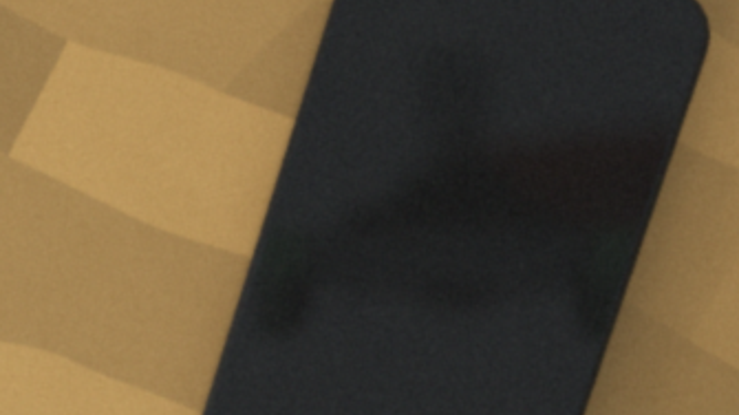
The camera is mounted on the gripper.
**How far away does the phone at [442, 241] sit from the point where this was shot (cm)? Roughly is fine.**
Approximately 19 centimeters.

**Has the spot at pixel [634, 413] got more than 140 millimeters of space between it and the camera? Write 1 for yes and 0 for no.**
1

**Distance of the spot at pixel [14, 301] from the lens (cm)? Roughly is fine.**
Approximately 20 centimeters.

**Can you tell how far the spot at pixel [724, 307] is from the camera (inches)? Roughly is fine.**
Approximately 8 inches.

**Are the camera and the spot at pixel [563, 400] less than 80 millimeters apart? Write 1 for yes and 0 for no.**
0

